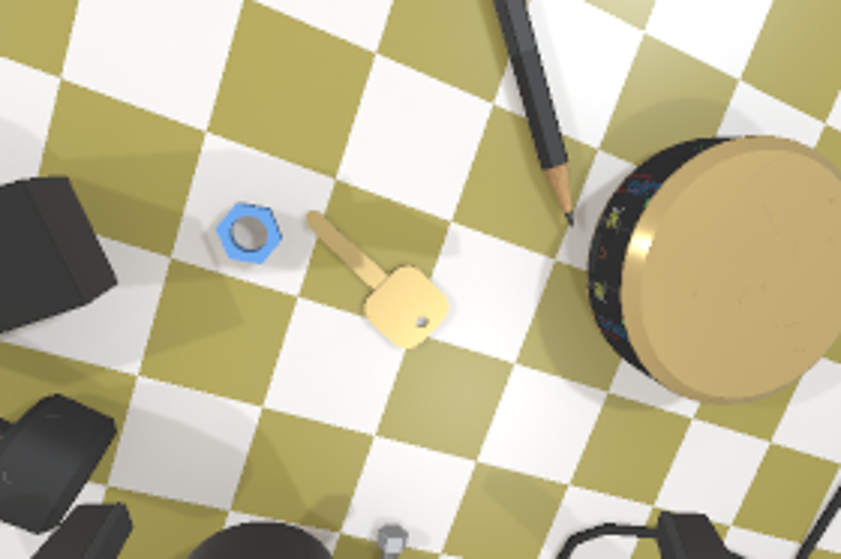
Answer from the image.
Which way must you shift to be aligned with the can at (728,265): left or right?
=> right
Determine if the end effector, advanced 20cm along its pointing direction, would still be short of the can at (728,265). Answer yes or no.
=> no
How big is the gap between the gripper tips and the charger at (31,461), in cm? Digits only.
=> 10.4
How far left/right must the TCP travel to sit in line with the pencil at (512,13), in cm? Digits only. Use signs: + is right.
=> 2.8
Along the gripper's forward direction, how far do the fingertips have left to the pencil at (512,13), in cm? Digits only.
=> 12.1
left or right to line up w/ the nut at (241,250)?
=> left
